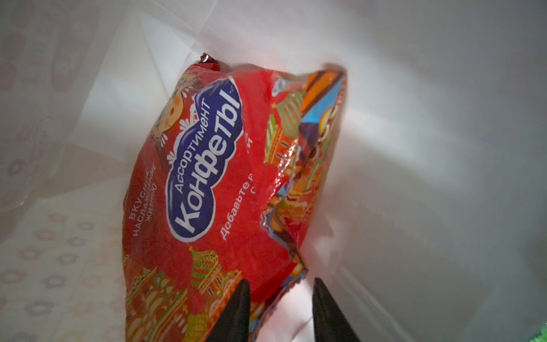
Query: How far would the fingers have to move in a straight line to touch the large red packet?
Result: 2.8 inches
